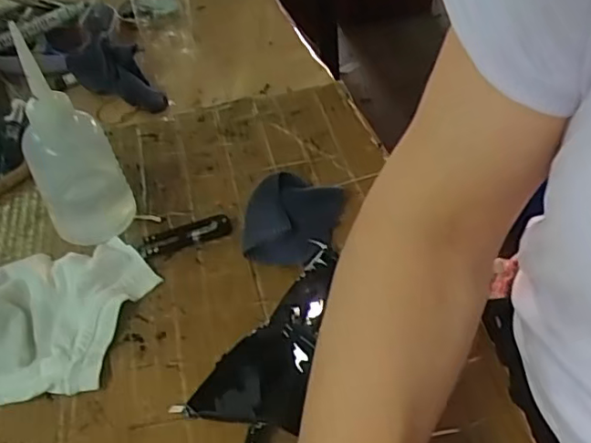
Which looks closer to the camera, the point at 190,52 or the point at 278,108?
the point at 278,108

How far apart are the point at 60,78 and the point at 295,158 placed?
29.4 centimetres

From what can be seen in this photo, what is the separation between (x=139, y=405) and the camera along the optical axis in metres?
0.37

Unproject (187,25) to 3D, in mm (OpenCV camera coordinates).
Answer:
(-129, -235, 703)

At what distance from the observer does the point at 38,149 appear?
0.41 meters

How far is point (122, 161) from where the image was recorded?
1.778 ft

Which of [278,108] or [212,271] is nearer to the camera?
[212,271]

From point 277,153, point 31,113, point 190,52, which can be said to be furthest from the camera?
point 190,52

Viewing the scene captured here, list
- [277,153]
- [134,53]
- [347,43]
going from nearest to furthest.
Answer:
1. [277,153]
2. [134,53]
3. [347,43]

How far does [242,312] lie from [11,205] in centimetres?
23.3

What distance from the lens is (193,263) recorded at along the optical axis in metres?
0.45

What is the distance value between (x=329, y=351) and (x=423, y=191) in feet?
0.29

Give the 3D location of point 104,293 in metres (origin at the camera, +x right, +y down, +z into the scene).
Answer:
(-0.135, 0.051, 0.417)

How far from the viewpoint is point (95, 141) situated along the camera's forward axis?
1.447 ft

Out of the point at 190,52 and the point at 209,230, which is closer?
the point at 209,230

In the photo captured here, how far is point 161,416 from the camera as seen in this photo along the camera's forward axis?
368 millimetres

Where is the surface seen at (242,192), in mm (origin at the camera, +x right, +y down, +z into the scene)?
(-45, -24, 500)

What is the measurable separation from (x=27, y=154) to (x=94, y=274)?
97 millimetres

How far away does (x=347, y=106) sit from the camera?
571 mm

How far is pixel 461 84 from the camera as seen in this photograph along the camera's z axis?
26.7cm

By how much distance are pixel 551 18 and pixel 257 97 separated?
405mm

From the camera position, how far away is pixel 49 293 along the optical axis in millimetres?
420

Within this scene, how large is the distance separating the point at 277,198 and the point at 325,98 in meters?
0.15
